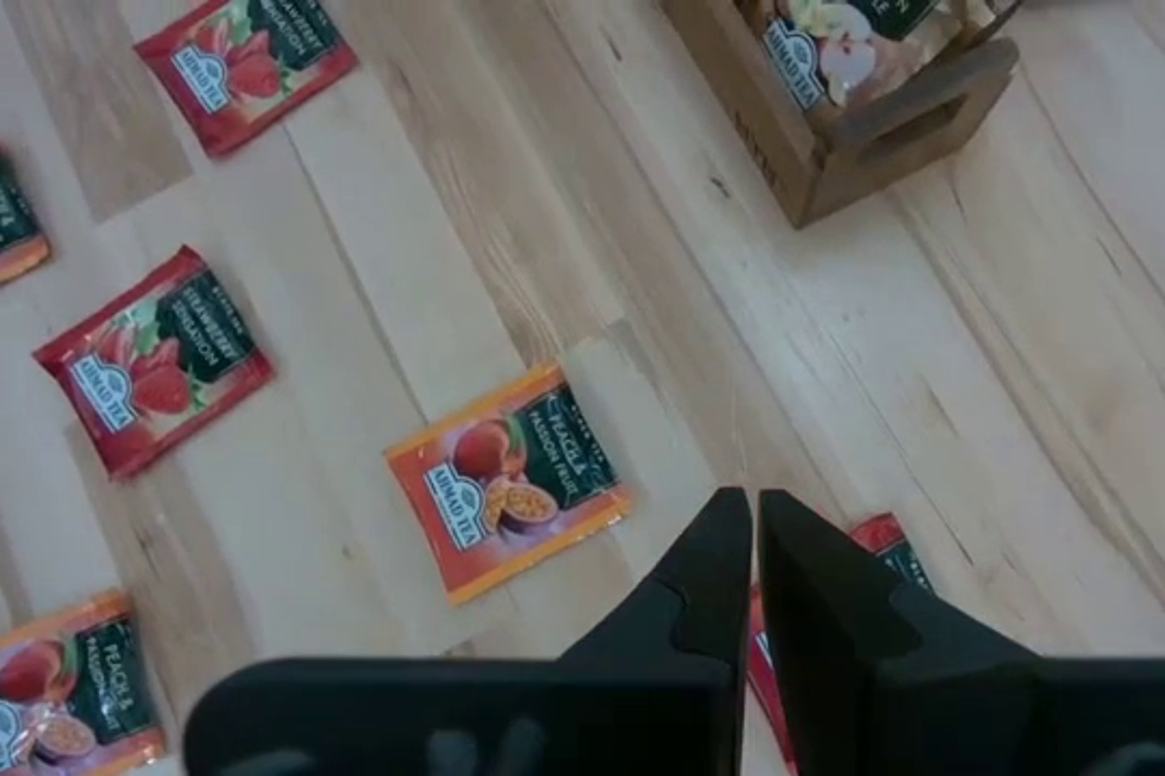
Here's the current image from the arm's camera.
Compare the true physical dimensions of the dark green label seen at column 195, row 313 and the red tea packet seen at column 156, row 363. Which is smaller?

dark green label

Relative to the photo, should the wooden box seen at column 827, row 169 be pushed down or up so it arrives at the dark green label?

down

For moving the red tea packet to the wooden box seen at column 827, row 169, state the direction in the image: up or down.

up

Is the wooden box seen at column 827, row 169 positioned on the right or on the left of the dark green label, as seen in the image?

right

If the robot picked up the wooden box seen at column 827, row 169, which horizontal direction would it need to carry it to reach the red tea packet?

left

